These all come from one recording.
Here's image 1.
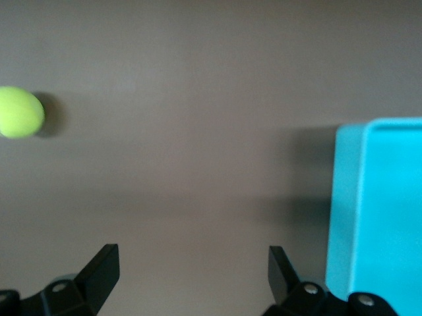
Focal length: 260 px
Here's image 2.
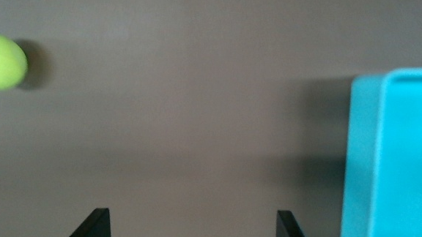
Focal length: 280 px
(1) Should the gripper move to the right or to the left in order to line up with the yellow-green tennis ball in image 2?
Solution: left
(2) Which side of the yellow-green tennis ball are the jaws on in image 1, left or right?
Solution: right
